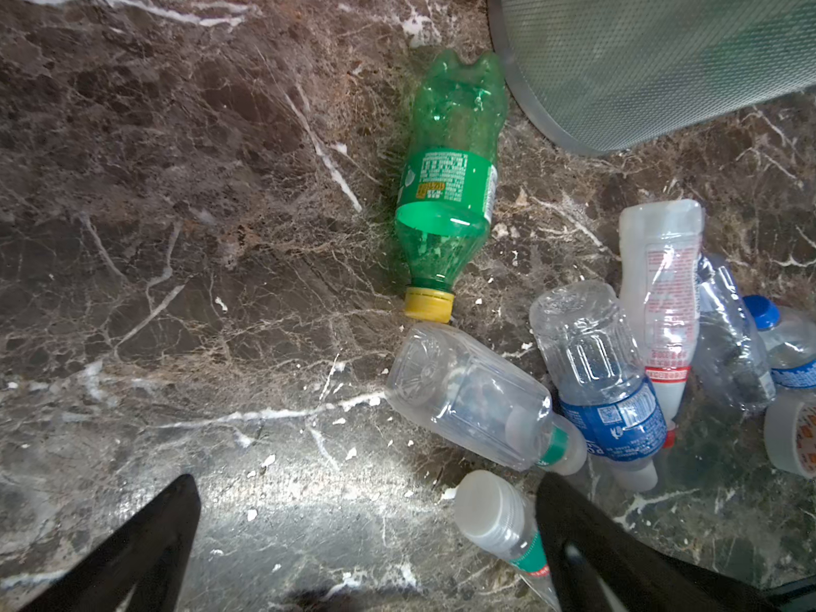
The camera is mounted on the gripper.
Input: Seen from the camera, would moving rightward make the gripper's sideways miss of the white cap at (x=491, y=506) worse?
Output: No.
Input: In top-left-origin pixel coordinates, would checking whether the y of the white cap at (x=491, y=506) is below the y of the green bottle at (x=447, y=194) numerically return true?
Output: No.
